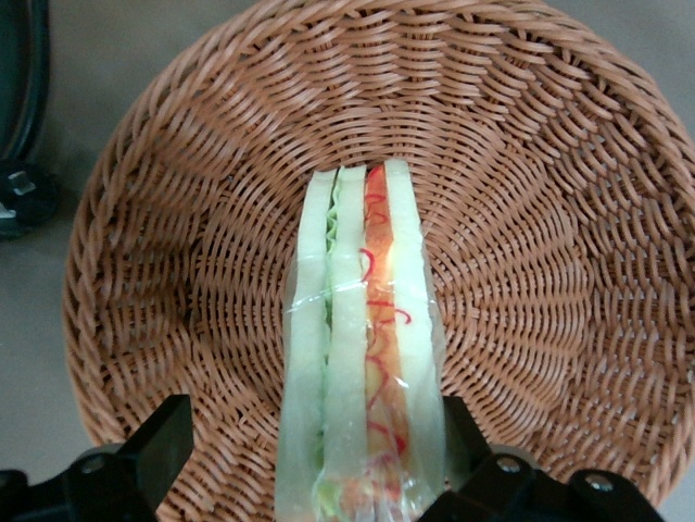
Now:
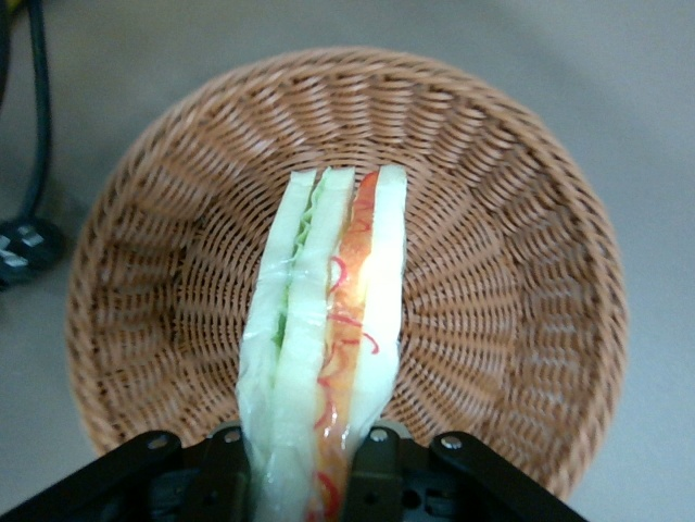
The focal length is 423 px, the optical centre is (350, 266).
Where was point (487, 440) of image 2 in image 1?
[539, 453]
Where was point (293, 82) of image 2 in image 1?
[359, 14]
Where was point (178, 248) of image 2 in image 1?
[199, 211]
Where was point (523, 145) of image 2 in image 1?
[632, 115]
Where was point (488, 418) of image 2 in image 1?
[540, 428]
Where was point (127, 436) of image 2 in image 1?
[132, 431]
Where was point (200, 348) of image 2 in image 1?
[219, 330]
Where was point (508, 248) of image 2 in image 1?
[583, 238]
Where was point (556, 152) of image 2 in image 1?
[672, 128]
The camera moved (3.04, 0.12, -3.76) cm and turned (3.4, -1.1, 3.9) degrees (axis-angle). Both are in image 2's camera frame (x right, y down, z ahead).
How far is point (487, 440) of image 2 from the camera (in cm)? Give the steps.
In image 1: (539, 453)
Lens distortion: small
Without the rotation = (539, 453) rotated by (-3.4, 1.1, -3.9) degrees = (568, 471)
Disparity in x = 568 - 487 = 81 px
Pixels from centre = 568 - 350 = 218 px
Depth = (focal length × move right - pixels from centre × move ahead) / disparity = (423 × 3.04 - 218 × (-3.76)) / 81 = (1285.92 - (-819.68)) / 81 = 2105.6 / 81 = 26.0 cm
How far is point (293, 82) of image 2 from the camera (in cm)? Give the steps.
In image 1: (359, 14)
Lens distortion: small
Without the rotation = (359, 14) rotated by (-3.4, 1.1, -3.9) degrees = (351, 47)
Disparity in x = 351 - 293 = 58 px
Pixels from centre = 351 - 350 = 1 px
Depth = (focal length × move right - pixels from centre × move ahead) / disparity = (423 × 3.04 - 1 × (-3.76)) / 58 = (1285.92 - (-3.76)) / 58 = 1289.68 / 58 = 22.2 cm
